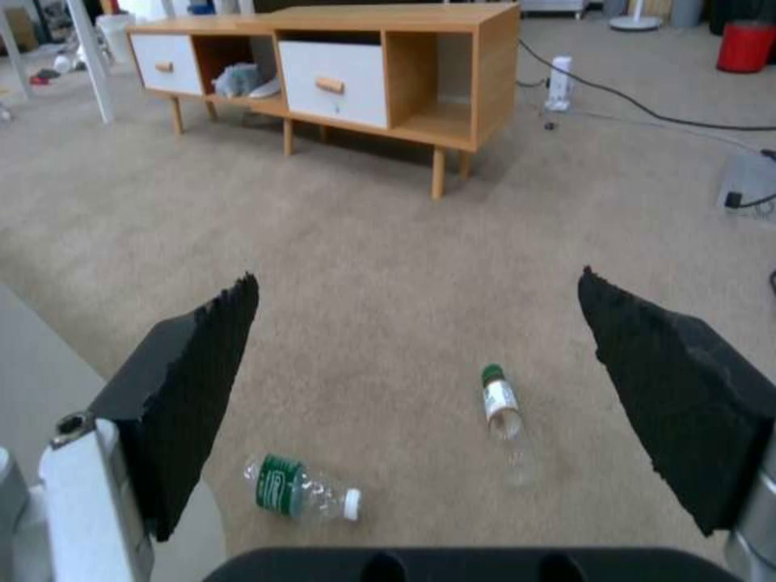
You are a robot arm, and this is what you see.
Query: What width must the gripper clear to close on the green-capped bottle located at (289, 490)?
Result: 2.9 inches
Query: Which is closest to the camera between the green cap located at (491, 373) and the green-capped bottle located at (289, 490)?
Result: the green-capped bottle
